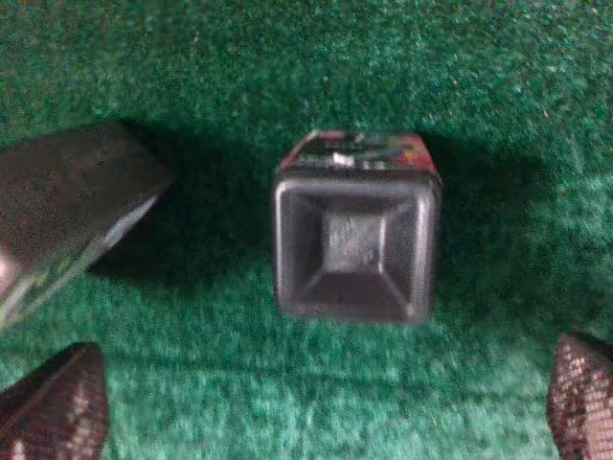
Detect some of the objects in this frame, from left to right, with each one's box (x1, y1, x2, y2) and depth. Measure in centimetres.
black box: [0, 123, 171, 329]; 15.5 cm
black box: [274, 131, 441, 323]; 14.0 cm

